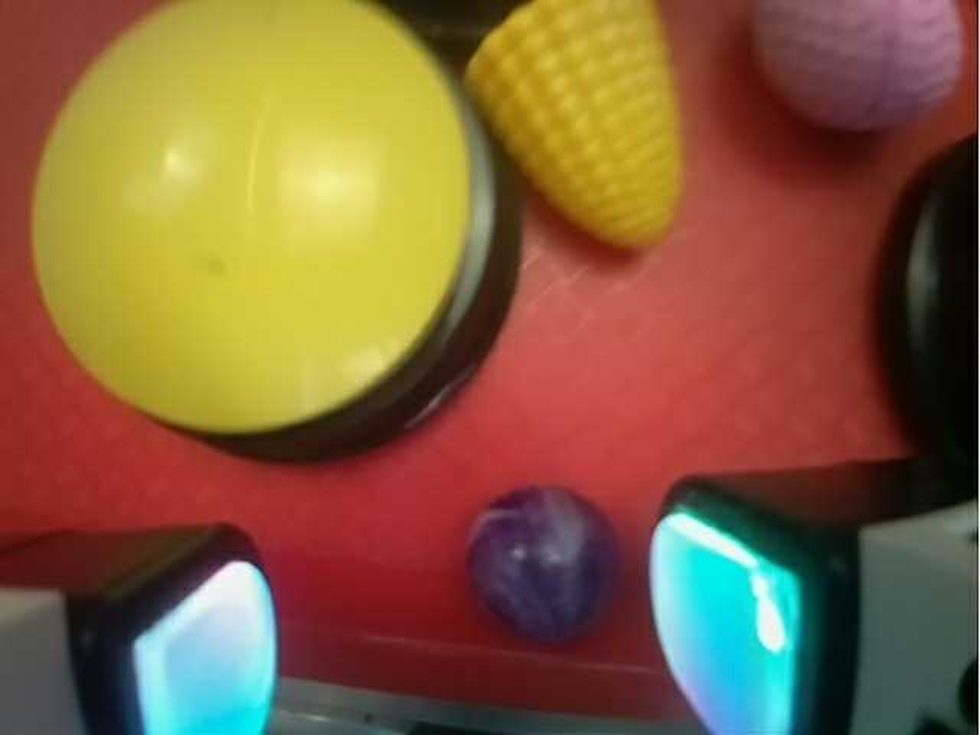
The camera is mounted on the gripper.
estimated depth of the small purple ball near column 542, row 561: 7.8 cm.
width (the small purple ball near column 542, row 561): 2.5 cm.
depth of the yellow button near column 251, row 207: 6.7 cm.
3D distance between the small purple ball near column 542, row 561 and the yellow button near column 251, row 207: 6.7 cm.
